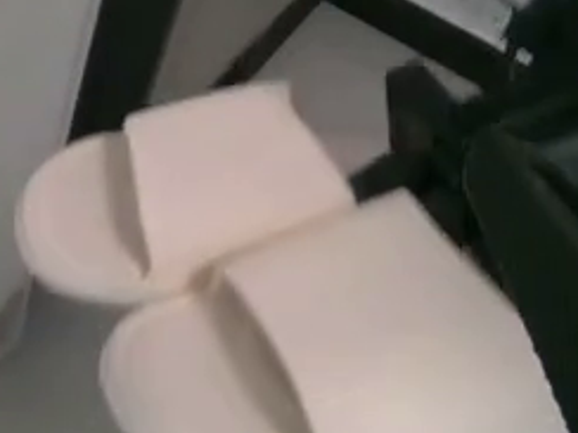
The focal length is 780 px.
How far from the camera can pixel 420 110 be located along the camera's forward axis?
33.7 cm

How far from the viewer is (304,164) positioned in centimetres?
34.7

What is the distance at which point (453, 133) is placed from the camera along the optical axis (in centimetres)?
32.6

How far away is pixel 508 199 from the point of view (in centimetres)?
12.2
